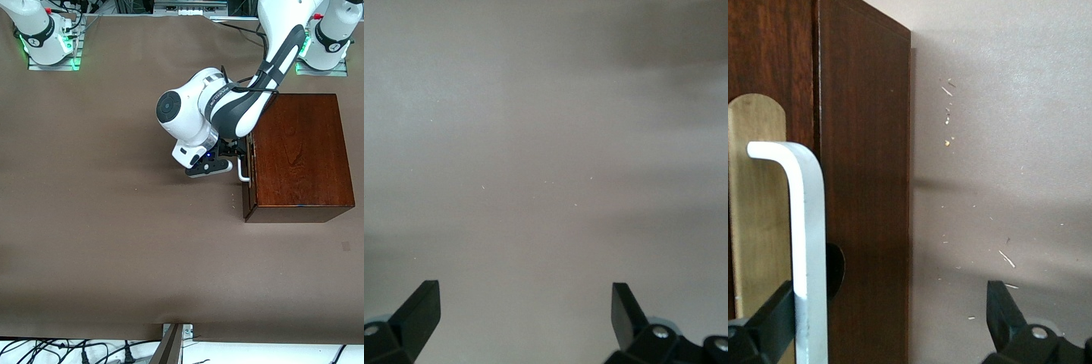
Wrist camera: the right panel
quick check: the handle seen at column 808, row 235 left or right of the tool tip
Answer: left
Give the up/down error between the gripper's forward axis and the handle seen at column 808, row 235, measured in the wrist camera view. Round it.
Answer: up: 4cm
